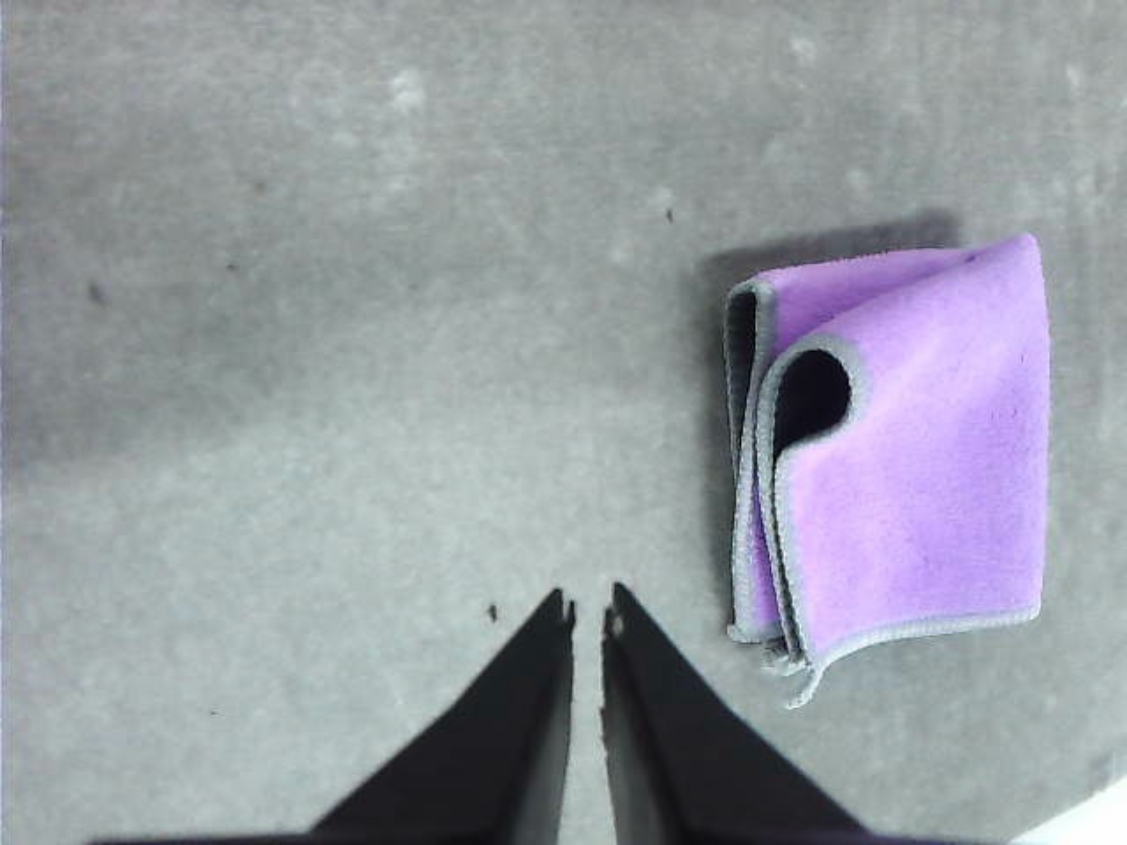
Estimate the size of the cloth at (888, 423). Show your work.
Physical size ≈ 13.0 cm
Endpoints: (886, 254), (891, 638)
Size in the image = sqrt((891 - 886)^2 + (638 - 254)^2) = 384 px
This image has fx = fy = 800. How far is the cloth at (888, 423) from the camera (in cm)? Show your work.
Distance = focal length * physical size / size in the image = 800 * 13.0 / 384 = 27.1 cm
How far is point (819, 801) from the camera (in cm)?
7.4
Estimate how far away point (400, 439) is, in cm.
20.9
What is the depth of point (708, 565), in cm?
25.4
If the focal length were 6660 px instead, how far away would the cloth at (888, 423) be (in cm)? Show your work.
Distance = focal length * physical size / size in the image = 6660 * 13.0 / 384 = 225.5 cm
